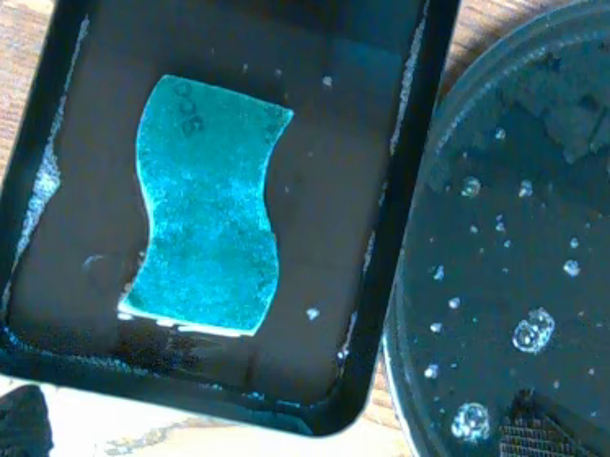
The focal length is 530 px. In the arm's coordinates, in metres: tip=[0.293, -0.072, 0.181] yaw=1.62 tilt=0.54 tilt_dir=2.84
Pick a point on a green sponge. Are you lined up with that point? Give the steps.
Green sponge: pixel (203, 288)
Where the gripper would land: (205, 310)
Gap right in the picture ≈ -0.001 m
Gap up in the picture ≈ 0.012 m
Picture right, in the arm's axes = (cos(yaw), sin(yaw)) = (cos(1.62), sin(1.62)) = (-0.049, 0.999)
Picture up, in the arm's axes = (-sin(yaw), cos(yaw)) = (-0.999, -0.049)
Move = gap right × picture right + gap up × picture up = -0.001 × (-0.049, 0.999) + 0.012 × (-0.999, -0.049) = (-0.012, -0.002) m
Target = tip + move = (0.293, -0.072) + (-0.012, -0.002) = (0.281, -0.074) m
Distance to move = √((-0.012)² + (-0.002)²) = 0.012 m
Lined up (within 0.02 m)? 0.012 < 0.02, so yes
